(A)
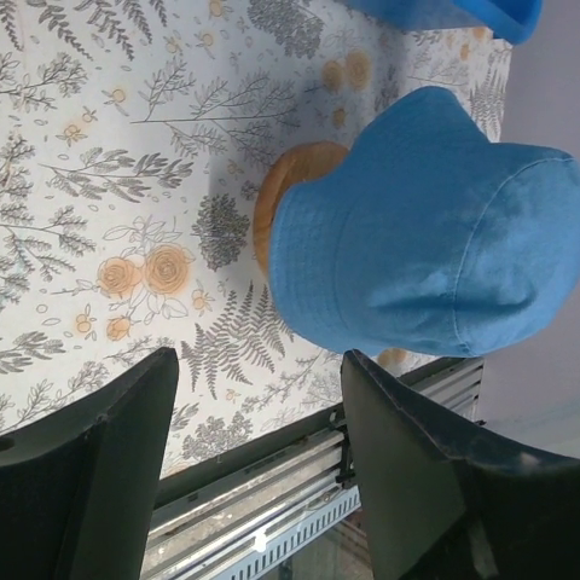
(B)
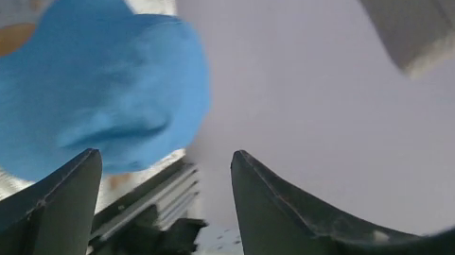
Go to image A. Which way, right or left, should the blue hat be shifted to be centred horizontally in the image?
left

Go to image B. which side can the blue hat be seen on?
left

